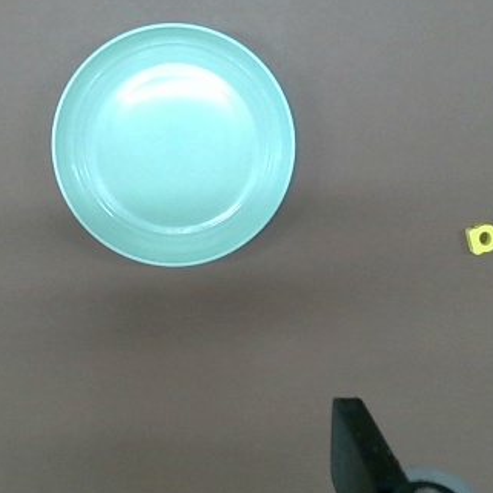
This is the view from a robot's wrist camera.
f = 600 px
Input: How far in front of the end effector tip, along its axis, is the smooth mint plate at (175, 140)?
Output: Estimated 34.5cm.
